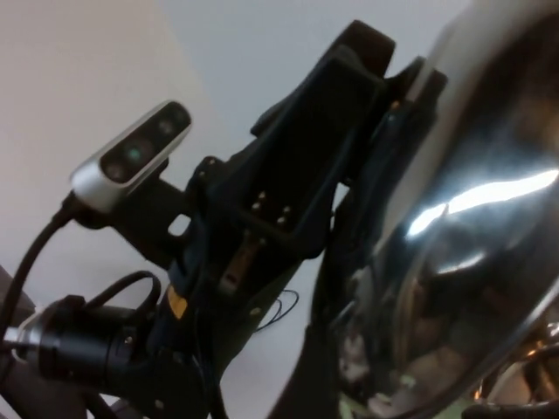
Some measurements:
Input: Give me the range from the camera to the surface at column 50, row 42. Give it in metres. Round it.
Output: The surface at column 50, row 42 sits about 0.72 m away.
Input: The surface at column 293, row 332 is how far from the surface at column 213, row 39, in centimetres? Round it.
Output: I get 52 cm.
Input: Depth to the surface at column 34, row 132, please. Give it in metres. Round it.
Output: Close to 0.76 m.
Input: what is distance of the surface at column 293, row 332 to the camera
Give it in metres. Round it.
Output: Depth: 0.96 m.
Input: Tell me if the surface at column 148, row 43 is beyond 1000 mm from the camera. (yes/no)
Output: no
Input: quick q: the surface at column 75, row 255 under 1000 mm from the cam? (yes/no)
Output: yes
